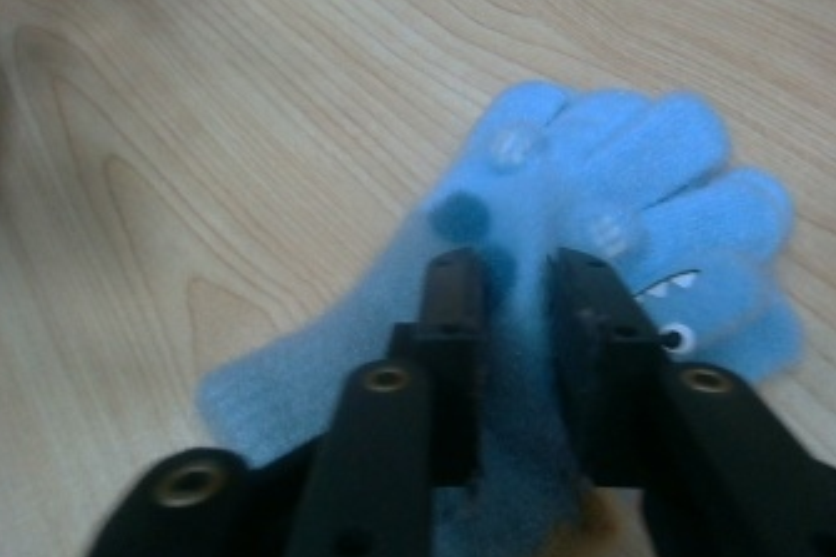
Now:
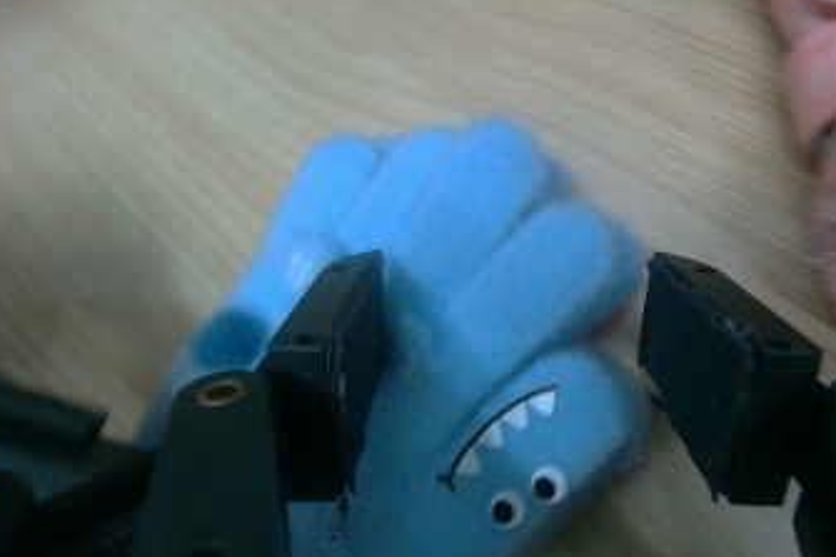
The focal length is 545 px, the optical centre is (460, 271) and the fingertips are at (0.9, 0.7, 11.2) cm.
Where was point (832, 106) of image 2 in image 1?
out of view
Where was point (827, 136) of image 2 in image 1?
out of view
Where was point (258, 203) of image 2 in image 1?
[425, 129]
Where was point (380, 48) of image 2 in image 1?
[535, 12]
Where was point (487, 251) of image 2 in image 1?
[679, 186]
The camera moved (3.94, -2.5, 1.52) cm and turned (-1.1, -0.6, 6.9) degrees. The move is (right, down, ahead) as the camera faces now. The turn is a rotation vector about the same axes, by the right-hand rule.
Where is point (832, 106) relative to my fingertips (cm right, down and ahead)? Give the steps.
In image 1: out of view, so can't triangulate
Depth: about 10.0 cm
Right of the camera = (x - centre x) * depth / focal length = (832 - 460) * 10.0 / 545 = 6.8 cm
Down from the camera = (y - centre y) * depth / focal length = (106 - 271) * 10.0 / 545 = -3.0 cm
From the fingertips = (right, down, depth) - fingertips = (6.8, -3.0, 10.0) - (0.9, 0.7, 11.2) = (5.9, -3.7, -1.2) cm
Between the fingers? no
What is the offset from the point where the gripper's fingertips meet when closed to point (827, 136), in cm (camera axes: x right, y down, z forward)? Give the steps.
In image 1: out of view, so can't triangulate
Depth: about 10.4 cm
Right of the camera = (x - centre x) * depth / focal length = (827 - 460) * 10.4 / 545 = 7.0 cm
Down from the camera = (y - centre y) * depth / focal length = (136 - 271) * 10.4 / 545 = -2.6 cm
From the fingertips = (right, down, depth) - fingertips = (7.0, -2.6, 10.4) - (0.9, 0.7, 11.2) = (6.1, -3.3, -0.8) cm
Between the fingers? no
